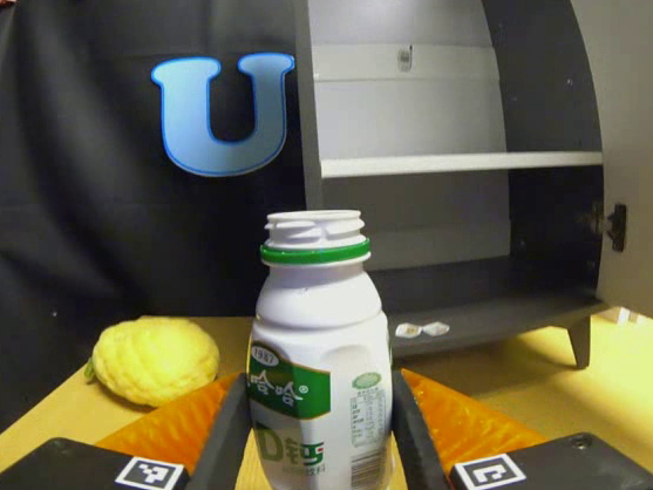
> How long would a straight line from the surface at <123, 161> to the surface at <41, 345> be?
23.7 inches
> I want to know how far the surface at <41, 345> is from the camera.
29.3 inches
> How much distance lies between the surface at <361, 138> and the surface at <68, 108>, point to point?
26.5 inches
